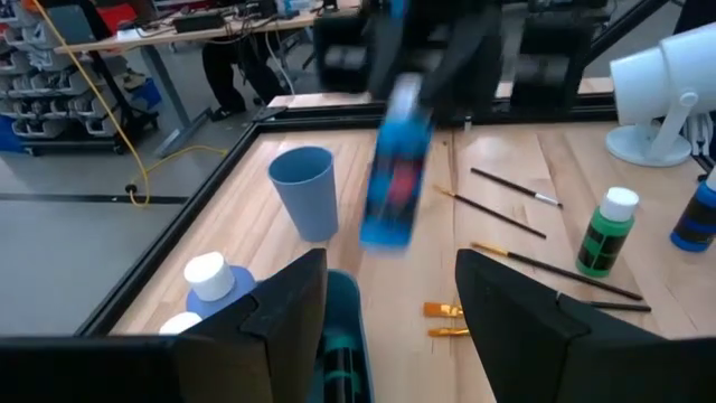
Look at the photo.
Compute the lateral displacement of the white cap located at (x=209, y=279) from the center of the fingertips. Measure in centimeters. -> Should be 11cm left.
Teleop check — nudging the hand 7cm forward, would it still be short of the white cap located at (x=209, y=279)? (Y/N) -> Y
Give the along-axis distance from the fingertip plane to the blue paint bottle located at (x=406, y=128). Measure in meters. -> Something like 0.11m.
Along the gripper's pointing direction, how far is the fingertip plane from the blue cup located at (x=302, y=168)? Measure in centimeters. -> Roughly 36cm.
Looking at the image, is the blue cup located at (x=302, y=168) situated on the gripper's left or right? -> For the blue cup located at (x=302, y=168), it's left.
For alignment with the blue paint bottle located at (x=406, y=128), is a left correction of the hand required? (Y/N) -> N
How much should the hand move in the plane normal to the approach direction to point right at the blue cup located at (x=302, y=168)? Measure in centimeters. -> The gripper should go 9cm left and 6cm down.
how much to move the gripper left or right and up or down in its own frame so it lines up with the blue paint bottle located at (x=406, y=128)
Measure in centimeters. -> Shift 2cm right and 3cm up.
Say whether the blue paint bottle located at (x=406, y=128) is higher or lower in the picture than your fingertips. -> In the picture, the blue paint bottle located at (x=406, y=128) appears higher than the fingertips.
